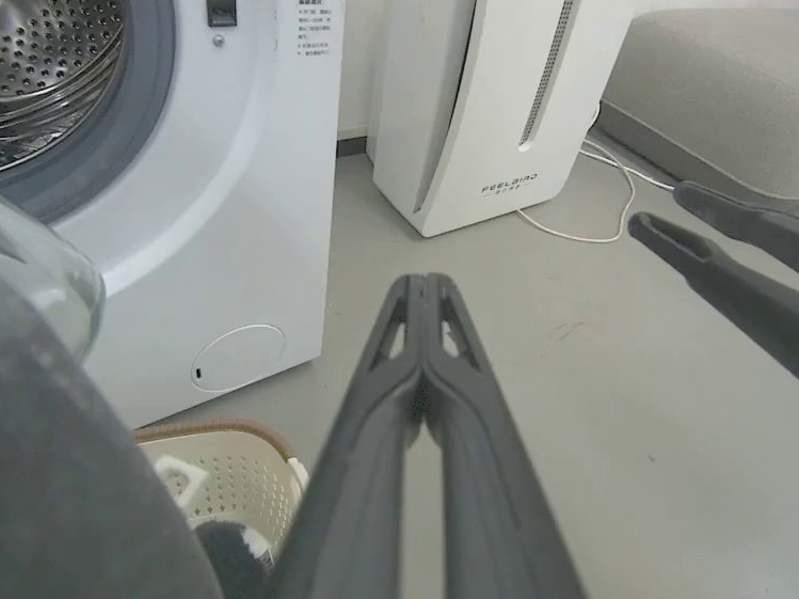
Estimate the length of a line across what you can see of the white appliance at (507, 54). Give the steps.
Actual span ≈ 39.7 cm
Opposite edges: (386, 32), (608, 73)
Apparent span = √((608 - 386)² + (73 - 32)²) = 226 px
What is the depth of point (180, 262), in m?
0.48
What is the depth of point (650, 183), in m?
1.31
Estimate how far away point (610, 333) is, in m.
0.89
